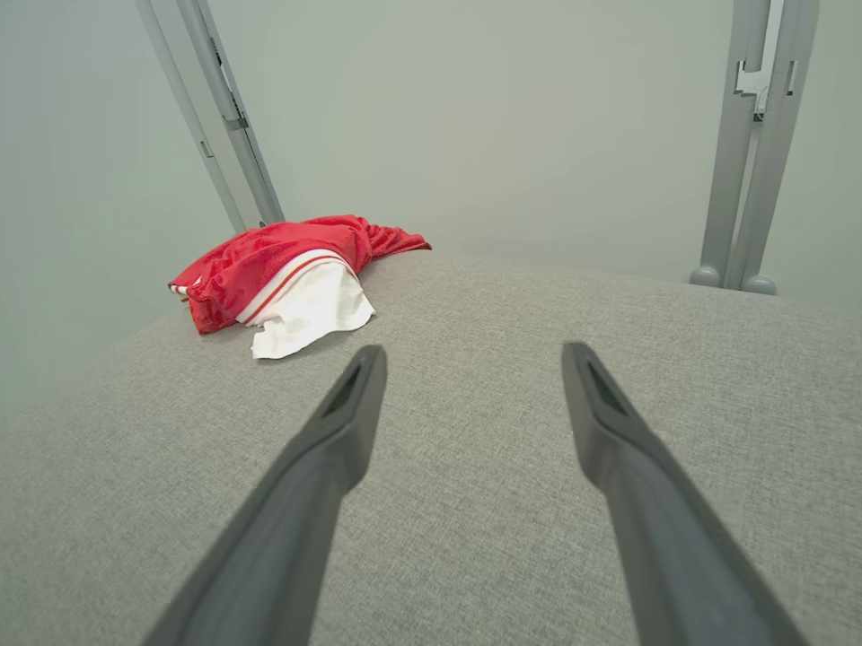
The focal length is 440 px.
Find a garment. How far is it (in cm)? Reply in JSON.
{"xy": [279, 274], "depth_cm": 40.2}
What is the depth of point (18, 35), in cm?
70.0
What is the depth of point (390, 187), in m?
0.908
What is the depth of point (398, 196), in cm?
90.7
